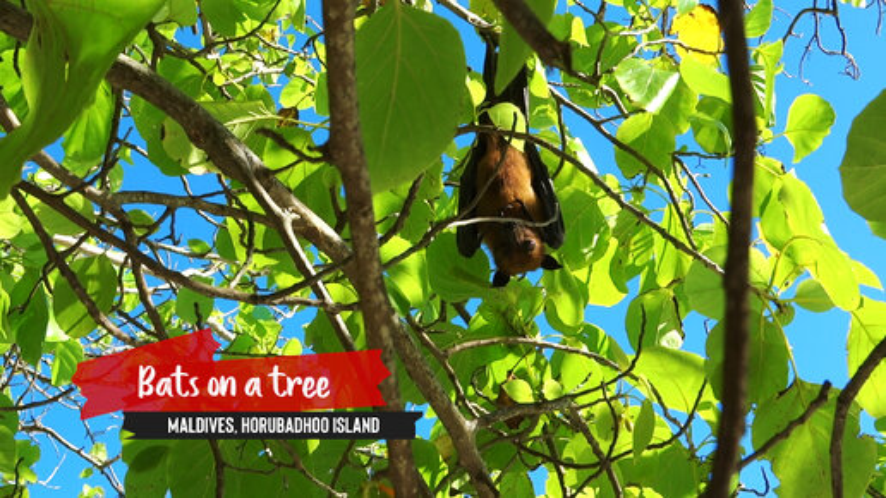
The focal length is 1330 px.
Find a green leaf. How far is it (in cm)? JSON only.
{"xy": [407, 91], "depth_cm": 94.0}
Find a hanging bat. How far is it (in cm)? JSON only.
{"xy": [509, 191], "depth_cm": 178.2}
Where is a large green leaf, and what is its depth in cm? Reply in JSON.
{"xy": [807, 239], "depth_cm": 124.0}
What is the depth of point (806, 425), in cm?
121.7
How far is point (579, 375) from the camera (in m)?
1.557
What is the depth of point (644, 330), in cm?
150.0
